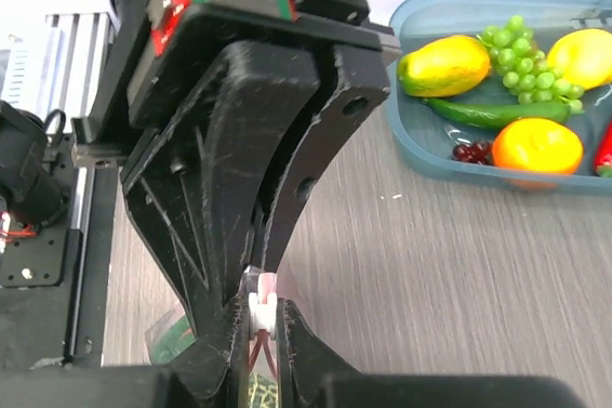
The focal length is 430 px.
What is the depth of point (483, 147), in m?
0.475
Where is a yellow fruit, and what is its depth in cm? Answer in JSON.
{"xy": [454, 64], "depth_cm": 48.1}
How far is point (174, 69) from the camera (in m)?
0.105
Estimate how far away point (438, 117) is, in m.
0.528
